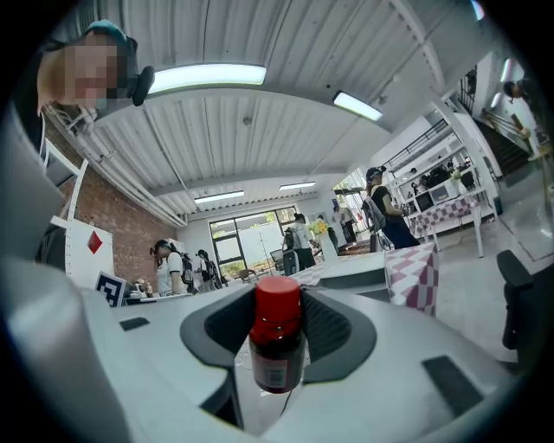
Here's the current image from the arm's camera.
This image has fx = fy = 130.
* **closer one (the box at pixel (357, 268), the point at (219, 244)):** the box at pixel (357, 268)
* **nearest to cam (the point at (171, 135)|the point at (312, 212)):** the point at (171, 135)
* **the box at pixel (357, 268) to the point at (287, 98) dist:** 1.98 m
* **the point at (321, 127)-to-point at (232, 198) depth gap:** 1.89 m
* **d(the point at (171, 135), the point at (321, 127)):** 2.69 m
